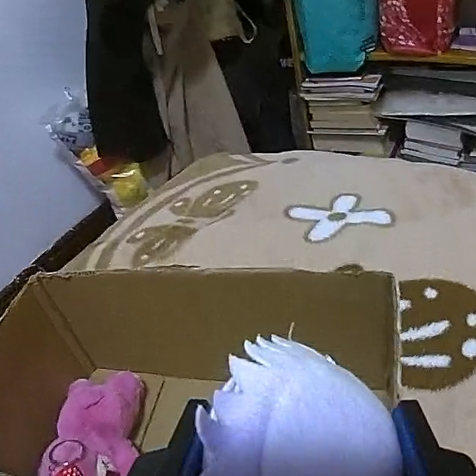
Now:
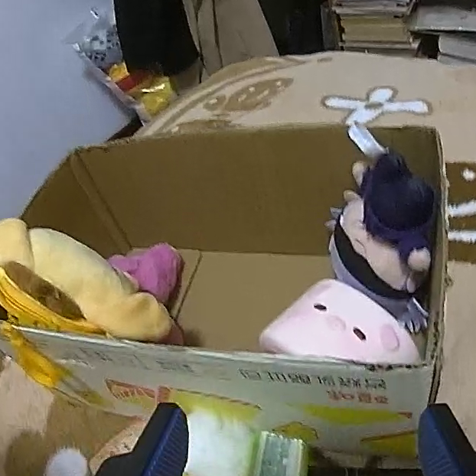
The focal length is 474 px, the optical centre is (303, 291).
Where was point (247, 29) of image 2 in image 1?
[217, 115]
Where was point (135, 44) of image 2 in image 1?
[107, 130]
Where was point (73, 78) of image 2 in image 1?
[45, 160]
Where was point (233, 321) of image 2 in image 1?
hidden
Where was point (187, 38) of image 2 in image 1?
[157, 124]
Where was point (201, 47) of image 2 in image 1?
[171, 133]
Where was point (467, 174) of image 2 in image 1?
[429, 293]
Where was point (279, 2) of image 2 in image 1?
[249, 88]
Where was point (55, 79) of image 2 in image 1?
[27, 159]
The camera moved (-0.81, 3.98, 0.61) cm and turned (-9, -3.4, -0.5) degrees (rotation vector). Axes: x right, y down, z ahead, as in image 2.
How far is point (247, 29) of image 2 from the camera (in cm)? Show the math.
Match in image 1: (217, 115)
Lens distortion: too large to triangulate
Depth by eye ≈ 107.9 cm
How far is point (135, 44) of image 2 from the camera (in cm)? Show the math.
Match in image 1: (107, 130)
Lens distortion: too large to triangulate
Depth by eye ≈ 101.1 cm
